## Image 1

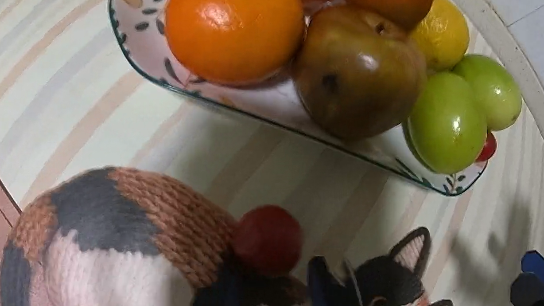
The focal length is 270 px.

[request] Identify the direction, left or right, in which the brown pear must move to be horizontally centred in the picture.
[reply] left
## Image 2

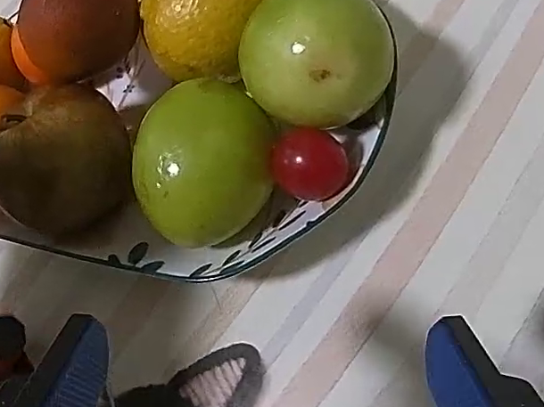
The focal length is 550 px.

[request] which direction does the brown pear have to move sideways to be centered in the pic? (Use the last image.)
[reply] right
